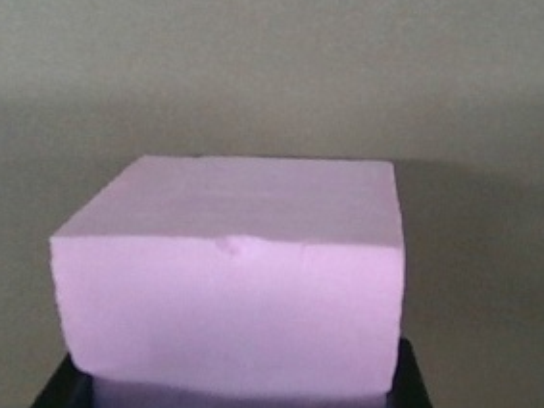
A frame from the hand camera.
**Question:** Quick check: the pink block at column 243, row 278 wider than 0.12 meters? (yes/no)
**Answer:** No

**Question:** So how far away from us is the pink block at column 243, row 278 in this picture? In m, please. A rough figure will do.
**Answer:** The camera is 0.13 meters from the pink block at column 243, row 278.

